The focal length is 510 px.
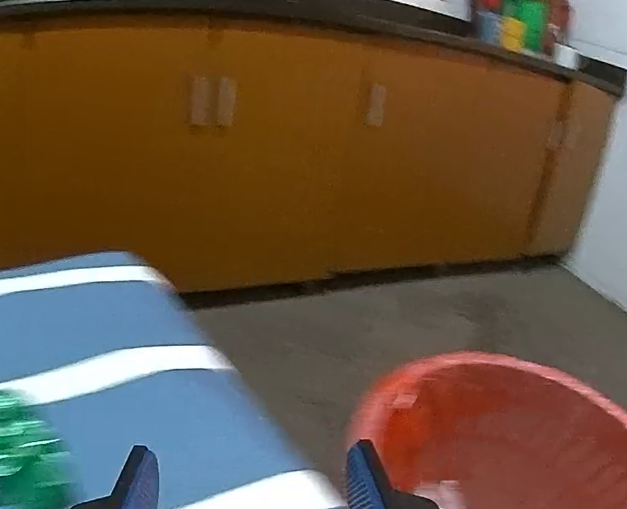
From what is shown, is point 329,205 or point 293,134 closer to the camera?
point 293,134

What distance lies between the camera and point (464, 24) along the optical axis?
6.101ft

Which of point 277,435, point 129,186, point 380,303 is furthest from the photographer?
point 380,303

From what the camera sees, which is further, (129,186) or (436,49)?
(436,49)

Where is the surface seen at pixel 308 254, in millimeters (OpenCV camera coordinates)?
(-12, 0, 1338)

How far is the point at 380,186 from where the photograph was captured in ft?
4.40

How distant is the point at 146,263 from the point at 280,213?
34.4 centimetres

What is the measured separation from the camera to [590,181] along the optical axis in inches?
69.31

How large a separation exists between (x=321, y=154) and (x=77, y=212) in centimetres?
58.1

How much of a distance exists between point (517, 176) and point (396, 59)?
24.79 inches

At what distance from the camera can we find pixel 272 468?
264 mm

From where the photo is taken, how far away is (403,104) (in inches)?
49.48

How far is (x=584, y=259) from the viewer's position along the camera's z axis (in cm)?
187.0

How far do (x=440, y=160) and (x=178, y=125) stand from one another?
28.78 inches

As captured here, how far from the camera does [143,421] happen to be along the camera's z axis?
27.7cm

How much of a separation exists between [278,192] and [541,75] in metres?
0.94

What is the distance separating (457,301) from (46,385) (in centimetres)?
138.5

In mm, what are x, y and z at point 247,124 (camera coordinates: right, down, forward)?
(-141, -289, 1098)

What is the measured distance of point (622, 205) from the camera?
1697mm

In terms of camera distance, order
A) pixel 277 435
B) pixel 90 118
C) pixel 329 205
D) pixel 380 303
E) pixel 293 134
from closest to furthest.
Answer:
pixel 277 435
pixel 90 118
pixel 293 134
pixel 329 205
pixel 380 303

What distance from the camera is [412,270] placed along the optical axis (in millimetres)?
1655

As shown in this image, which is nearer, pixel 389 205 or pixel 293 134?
pixel 293 134

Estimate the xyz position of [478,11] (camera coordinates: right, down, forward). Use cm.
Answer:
(65.6, -95.4, 175.0)
